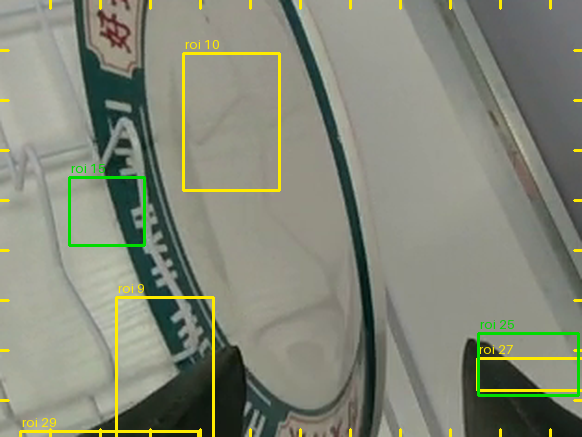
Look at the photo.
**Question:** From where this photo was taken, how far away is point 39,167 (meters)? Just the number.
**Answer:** 0.325

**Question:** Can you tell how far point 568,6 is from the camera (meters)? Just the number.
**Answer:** 0.363

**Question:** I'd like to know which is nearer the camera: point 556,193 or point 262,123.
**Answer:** point 262,123

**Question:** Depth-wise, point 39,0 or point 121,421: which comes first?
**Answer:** point 121,421

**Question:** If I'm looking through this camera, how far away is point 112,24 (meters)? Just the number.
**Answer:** 0.275

